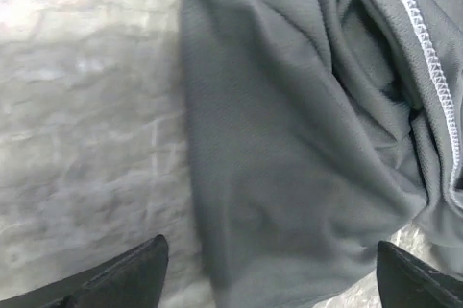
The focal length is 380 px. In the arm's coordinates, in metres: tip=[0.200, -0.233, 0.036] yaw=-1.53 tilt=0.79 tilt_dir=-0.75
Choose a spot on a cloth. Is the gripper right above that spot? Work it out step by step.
Cloth: pixel (364, 104)
Spot straight below the gripper: (244, 229)
Offset right in the picture: about 0.041 m
Offset up in the picture: about 0.054 m
Picture right, in the arm's axes = (cos(yaw), sin(yaw)) = (cos(-1.53), sin(-1.53)) = (0.041, -0.999)
Picture up, in the arm's axes = (-sin(yaw), cos(yaw)) = (0.999, 0.041)
Move = offset right * picture right + offset up * picture up = 0.041 * (0.041, -0.999) + 0.054 * (0.999, 0.041) = (0.056, -0.039) m
New position = tip + move = (0.200, -0.233) + (0.056, -0.039) = (0.256, -0.272) m
Length of the move = sqrt(0.056^2 + (-0.039)^2) = 0.068 m
Lined up (within 0.02 m)? 0.068 >= 0.02, so no
